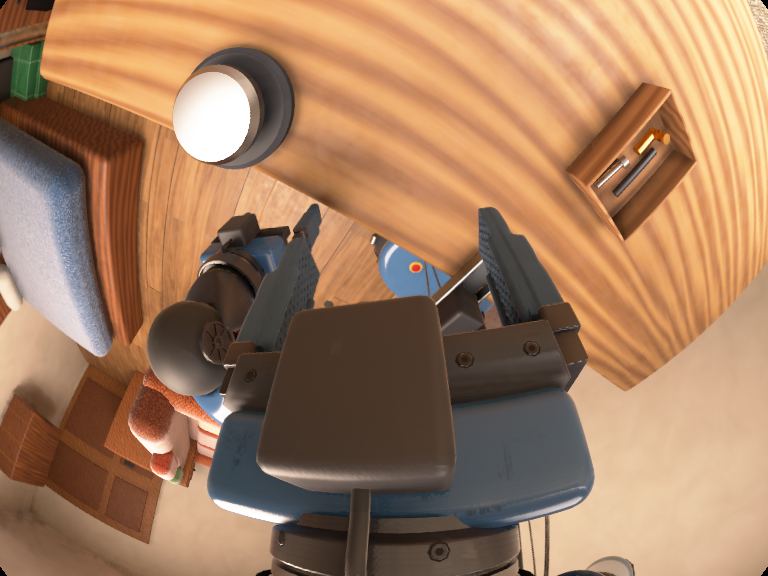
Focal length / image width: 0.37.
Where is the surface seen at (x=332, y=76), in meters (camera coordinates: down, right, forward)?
(-0.222, -0.054, 0.240)

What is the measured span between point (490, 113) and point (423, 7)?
0.457 ft

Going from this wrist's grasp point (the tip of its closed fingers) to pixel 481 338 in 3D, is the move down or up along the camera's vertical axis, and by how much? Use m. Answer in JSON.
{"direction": "down", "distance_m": 0.038}

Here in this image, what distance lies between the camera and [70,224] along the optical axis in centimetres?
67.3

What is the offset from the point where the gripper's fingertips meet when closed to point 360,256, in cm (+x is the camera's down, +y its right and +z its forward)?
(-12.4, -11.7, 119.4)

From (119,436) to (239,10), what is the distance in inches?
144.96

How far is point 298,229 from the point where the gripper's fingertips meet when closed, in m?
0.171

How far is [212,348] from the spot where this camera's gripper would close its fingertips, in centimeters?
14.3

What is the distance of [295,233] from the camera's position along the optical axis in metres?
0.290

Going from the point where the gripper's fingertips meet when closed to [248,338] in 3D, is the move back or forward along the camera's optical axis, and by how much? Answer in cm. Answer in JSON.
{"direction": "back", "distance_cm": 5.5}

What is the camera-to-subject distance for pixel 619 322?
19.46 inches

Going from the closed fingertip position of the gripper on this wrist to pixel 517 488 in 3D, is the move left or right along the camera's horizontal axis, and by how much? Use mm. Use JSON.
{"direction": "right", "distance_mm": 21}

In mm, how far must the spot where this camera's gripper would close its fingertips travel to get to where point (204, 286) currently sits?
170

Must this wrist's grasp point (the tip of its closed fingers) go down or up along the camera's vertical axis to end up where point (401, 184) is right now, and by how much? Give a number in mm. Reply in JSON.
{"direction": "up", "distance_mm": 98}

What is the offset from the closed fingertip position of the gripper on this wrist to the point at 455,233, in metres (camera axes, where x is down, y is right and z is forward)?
(-0.047, 0.090, 0.213)

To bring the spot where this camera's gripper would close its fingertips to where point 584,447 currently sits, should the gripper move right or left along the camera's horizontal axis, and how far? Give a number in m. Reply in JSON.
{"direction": "right", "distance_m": 0.037}

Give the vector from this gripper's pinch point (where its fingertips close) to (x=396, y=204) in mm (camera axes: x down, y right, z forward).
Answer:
(-78, 10, 187)

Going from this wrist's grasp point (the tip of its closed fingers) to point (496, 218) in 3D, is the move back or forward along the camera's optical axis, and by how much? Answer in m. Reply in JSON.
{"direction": "back", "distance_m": 0.028}

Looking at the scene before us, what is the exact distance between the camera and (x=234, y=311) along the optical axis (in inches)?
7.89

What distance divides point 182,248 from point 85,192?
65.8 cm
